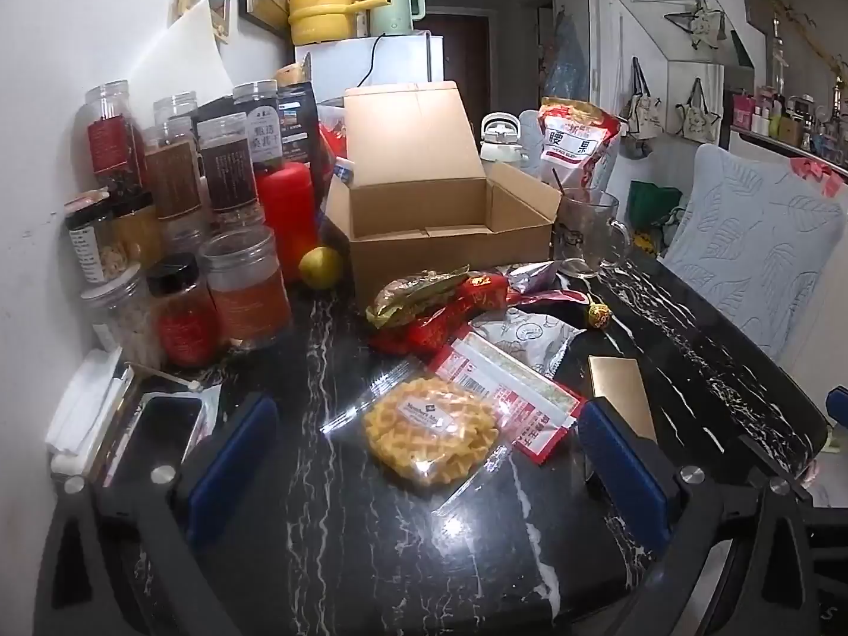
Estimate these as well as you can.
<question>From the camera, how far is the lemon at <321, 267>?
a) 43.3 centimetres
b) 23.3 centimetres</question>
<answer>a</answer>
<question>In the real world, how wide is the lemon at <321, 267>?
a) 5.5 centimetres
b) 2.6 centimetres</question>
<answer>a</answer>
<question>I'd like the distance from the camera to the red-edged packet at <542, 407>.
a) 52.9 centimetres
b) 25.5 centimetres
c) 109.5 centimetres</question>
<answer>b</answer>
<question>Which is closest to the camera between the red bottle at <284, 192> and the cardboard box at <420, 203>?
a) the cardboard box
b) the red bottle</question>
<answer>b</answer>
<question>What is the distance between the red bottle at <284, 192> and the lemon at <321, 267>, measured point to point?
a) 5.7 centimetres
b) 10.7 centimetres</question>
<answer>b</answer>
